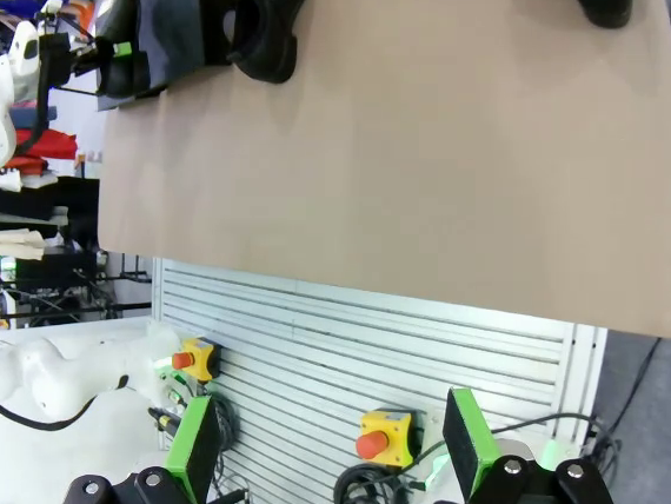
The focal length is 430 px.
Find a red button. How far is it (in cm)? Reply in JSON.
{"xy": [370, 443], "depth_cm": 59.2}
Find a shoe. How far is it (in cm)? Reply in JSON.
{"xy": [263, 45], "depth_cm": 53.0}
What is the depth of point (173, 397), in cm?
97.8
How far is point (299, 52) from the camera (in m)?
0.58
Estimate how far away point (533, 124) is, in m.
0.39
